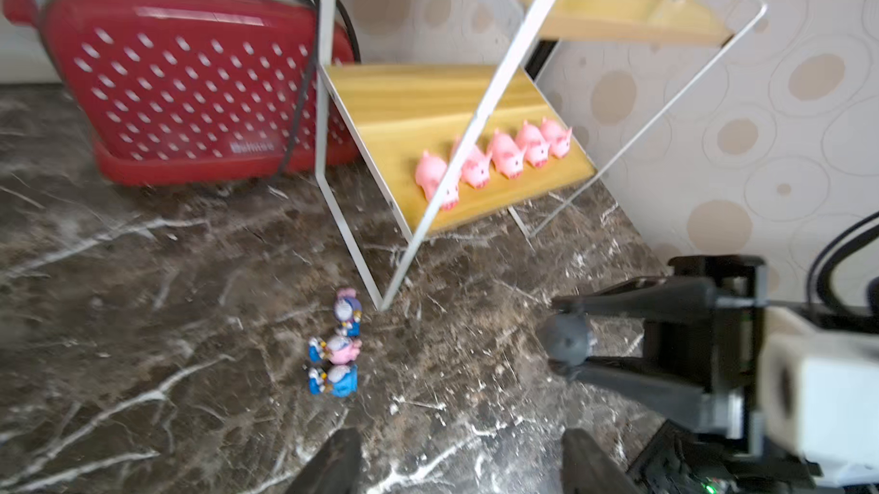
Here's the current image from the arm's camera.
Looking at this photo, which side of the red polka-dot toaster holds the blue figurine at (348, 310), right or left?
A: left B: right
B

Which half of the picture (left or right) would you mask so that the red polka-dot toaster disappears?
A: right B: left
B

